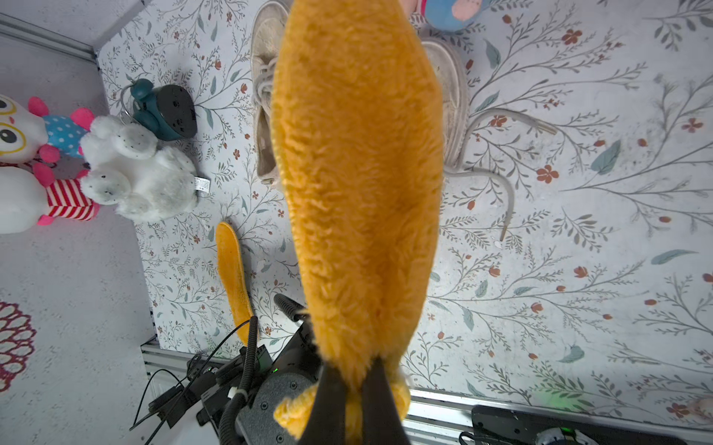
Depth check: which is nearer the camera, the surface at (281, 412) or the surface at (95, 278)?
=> The surface at (281, 412)
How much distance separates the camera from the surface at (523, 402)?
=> 12.2 inches
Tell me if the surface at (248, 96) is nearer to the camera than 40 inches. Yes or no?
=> Yes
